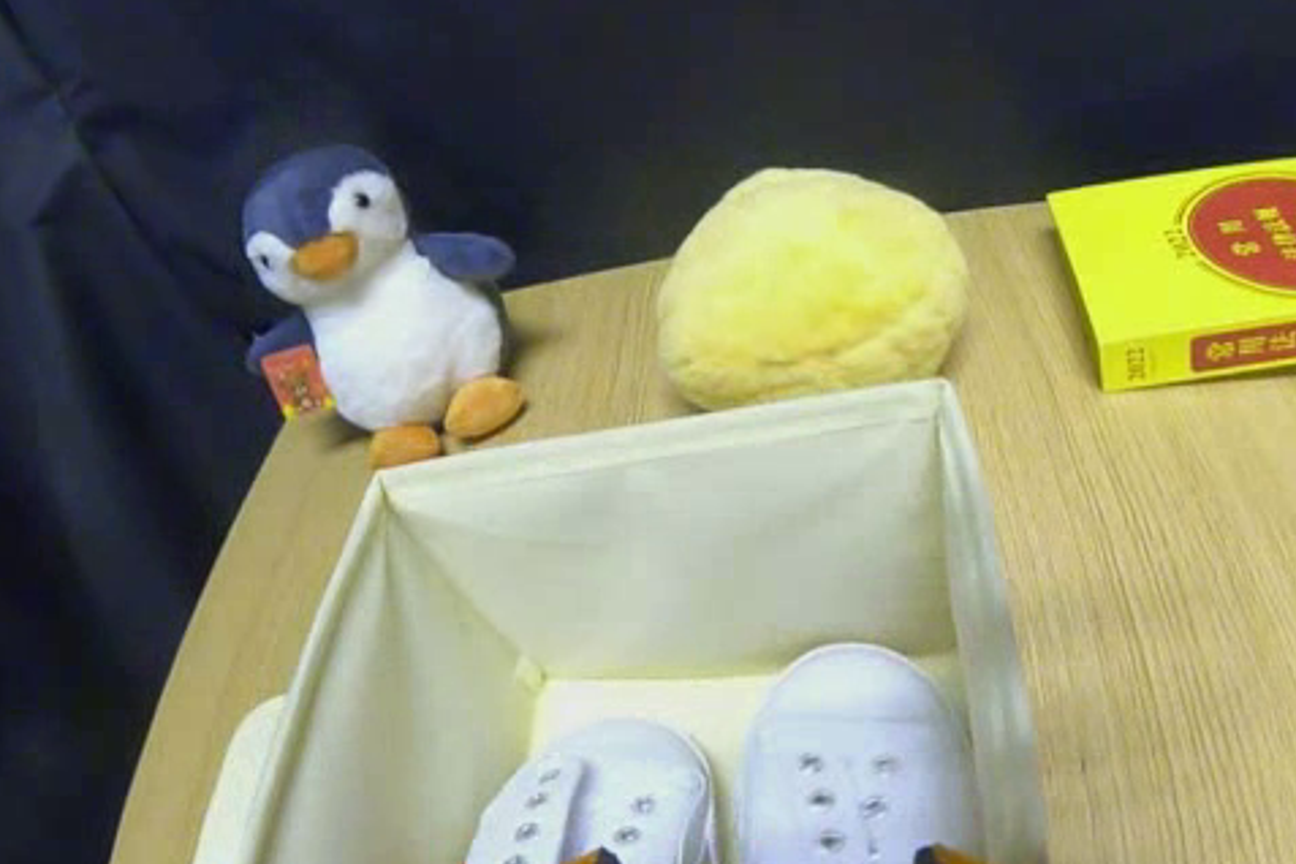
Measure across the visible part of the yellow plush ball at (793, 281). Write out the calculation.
True span ≈ 15.4 cm
Edge pixels: (659, 301), (963, 256)
Span in the image = √((963 − 659)² + (301 − 256)²) = 307 px
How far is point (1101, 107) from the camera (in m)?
0.591
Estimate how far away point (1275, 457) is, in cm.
39.2
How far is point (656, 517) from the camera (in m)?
0.285
